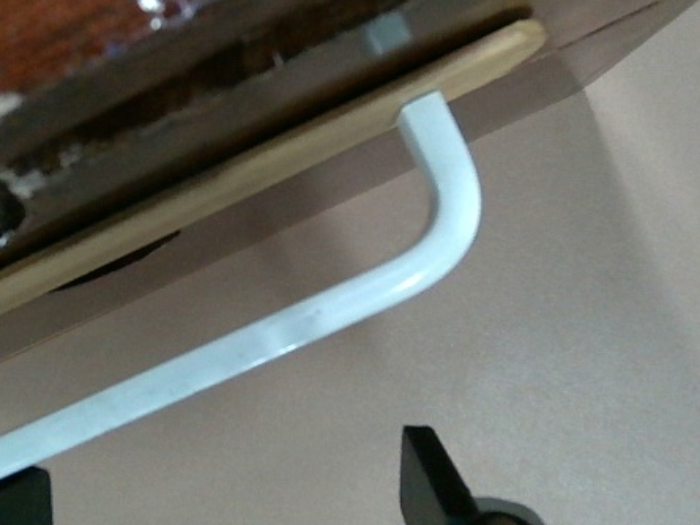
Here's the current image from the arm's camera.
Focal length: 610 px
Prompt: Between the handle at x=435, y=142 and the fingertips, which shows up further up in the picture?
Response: The handle at x=435, y=142

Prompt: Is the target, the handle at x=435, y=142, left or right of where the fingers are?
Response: Right

